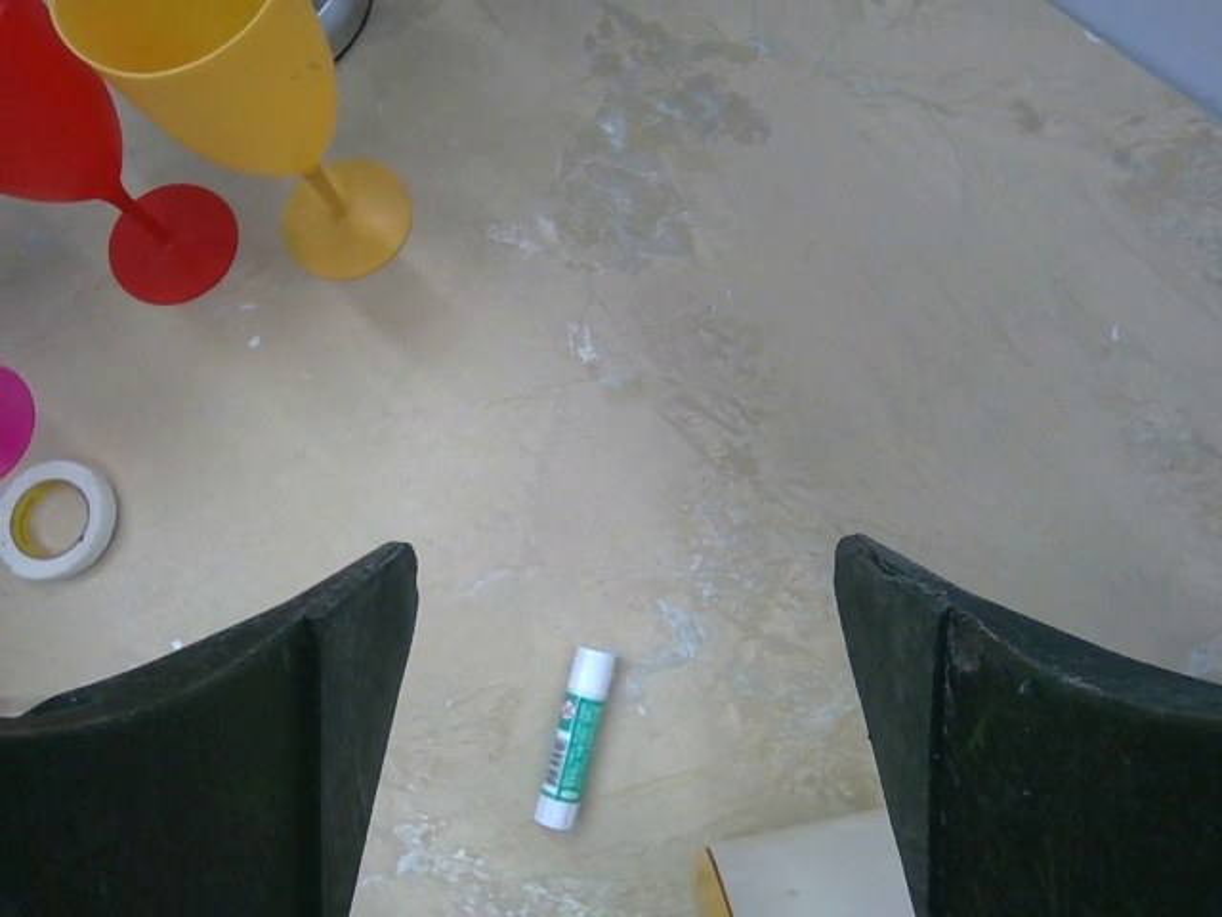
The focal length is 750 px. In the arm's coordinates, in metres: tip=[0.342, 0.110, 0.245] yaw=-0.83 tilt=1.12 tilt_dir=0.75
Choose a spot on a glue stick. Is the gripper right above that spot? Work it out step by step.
Glue stick: pixel (592, 673)
Spot straight below the gripper: (633, 606)
Error right in the image: about -0.018 m
Error up in the image: about -0.032 m
Image right, in the arm's axes = (cos(yaw), sin(yaw)) = (cos(-0.83), sin(-0.83)) = (0.675, -0.738)
Image up, in the arm's axes = (-sin(yaw), cos(yaw)) = (0.738, 0.675)
Move = error right * image right + error up * image up = -0.018 * (0.675, -0.738) + (-0.032) * (0.738, 0.675) = (-0.036, -0.008) m
Target = tip + move = (0.342, 0.110) + (-0.036, -0.008) = (0.306, 0.102) m
Distance to move = sqrt((-0.036)^2 + (-0.008)^2) = 0.037 m
Lined up (within 0.02 m)? 0.037 >= 0.02, so no
